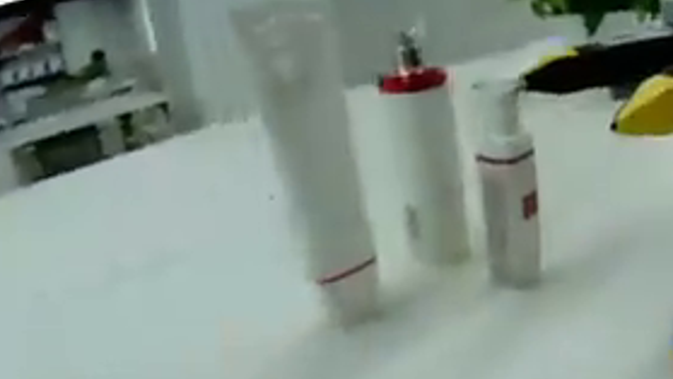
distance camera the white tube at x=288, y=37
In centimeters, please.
25.6
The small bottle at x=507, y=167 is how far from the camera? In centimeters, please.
26.9
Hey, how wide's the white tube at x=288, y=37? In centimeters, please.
4.2
